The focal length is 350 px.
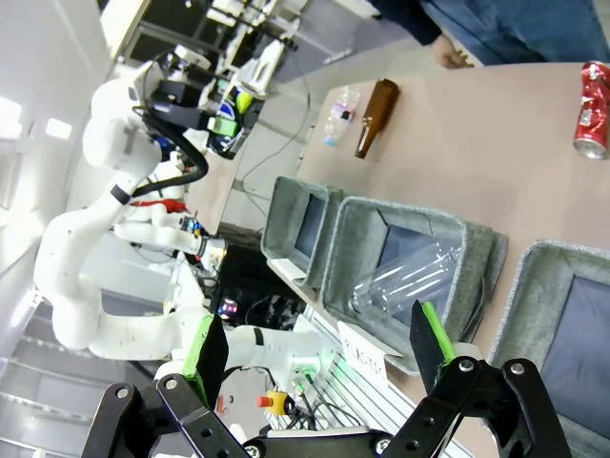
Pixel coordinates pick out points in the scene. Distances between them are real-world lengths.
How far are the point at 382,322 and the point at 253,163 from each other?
2.115m

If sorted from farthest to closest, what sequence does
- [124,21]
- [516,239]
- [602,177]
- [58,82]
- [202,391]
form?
[124,21]
[58,82]
[516,239]
[602,177]
[202,391]

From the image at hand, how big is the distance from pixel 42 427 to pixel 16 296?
1.696m

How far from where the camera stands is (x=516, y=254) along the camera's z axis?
42.6cm

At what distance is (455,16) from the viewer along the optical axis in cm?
55.8

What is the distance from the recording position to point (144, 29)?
485.2 centimetres

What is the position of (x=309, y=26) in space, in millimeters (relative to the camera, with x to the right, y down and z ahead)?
(59, -2749, 3996)

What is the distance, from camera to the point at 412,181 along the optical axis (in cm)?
65.1

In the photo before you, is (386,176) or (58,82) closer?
(386,176)

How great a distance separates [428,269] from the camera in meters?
0.556

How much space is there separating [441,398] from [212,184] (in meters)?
2.084

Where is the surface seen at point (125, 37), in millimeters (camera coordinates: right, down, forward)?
(-2995, -3299, 4579)

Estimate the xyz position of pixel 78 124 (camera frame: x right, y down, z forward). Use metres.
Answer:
(-3.236, -1.587, 4.049)

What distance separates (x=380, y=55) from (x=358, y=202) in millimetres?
2328

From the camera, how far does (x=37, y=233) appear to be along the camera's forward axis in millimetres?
3478

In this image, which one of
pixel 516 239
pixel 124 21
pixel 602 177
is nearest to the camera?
pixel 602 177

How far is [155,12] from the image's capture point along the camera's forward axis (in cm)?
482.4

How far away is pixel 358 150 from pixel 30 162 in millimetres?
3655

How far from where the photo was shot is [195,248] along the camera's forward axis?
1898 millimetres

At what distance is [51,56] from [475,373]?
3884 mm

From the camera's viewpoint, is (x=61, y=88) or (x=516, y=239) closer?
(x=516, y=239)

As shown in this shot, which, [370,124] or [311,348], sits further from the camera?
[311,348]

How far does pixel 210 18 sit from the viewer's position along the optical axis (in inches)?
205.33
